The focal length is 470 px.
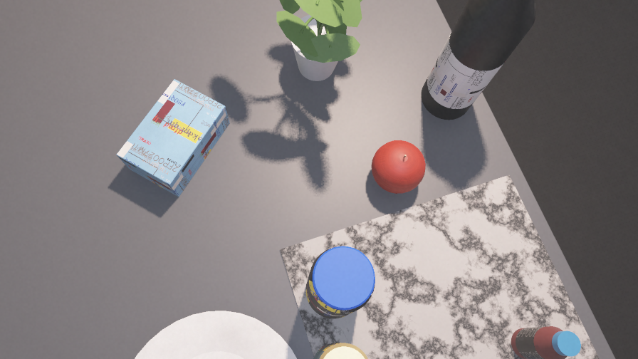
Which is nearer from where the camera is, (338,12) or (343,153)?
(338,12)

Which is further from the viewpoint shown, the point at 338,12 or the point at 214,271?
the point at 214,271

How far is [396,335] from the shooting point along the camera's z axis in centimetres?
69.2

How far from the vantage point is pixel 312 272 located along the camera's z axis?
567 mm

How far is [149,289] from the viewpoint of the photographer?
69.5 cm

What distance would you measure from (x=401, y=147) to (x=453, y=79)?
0.419 ft

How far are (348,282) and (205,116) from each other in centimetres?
34.1

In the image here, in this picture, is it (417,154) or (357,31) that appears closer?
(417,154)

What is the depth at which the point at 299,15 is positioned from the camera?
2.849ft

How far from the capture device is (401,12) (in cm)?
88.4

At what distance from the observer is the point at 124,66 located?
0.812 metres

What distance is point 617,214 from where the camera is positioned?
1549 mm

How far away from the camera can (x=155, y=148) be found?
2.301ft

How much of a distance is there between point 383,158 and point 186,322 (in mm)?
369

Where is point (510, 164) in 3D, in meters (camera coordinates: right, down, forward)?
(0.321, -0.024, 0.796)

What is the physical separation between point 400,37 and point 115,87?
19.95 inches

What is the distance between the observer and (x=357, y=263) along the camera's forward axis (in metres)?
0.571

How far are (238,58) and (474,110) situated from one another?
423mm

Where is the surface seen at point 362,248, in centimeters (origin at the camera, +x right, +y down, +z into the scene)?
(6.6, 10.7, 73.1)

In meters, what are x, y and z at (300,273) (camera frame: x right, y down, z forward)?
(-0.027, 0.141, 0.713)

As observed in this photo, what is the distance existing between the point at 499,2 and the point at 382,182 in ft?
0.953

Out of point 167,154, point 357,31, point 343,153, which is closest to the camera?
point 167,154

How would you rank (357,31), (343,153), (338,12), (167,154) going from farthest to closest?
1. (357,31)
2. (343,153)
3. (167,154)
4. (338,12)
